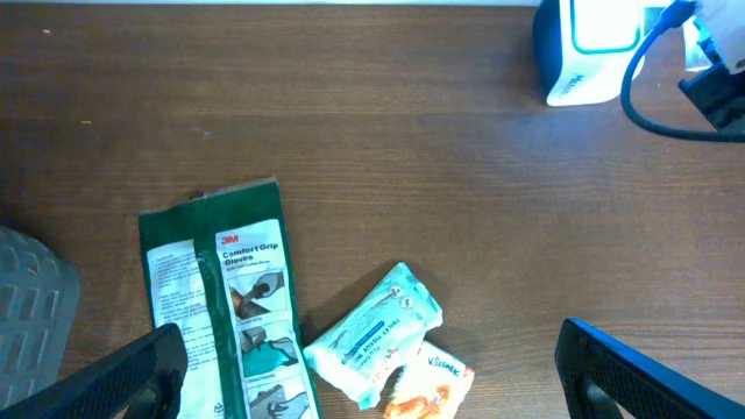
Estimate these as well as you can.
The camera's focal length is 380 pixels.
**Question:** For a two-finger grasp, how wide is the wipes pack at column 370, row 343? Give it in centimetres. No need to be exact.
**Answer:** About 6 cm, judging by the image.

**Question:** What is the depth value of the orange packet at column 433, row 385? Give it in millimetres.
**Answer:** Around 325 mm.

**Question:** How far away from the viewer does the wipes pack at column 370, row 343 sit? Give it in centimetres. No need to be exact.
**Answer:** The camera is 32 cm from the wipes pack at column 370, row 343.

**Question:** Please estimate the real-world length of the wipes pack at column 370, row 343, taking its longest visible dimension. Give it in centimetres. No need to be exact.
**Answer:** That's around 11 cm.

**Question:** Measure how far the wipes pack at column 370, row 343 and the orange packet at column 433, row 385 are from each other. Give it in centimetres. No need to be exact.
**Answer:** It's about 7 cm.

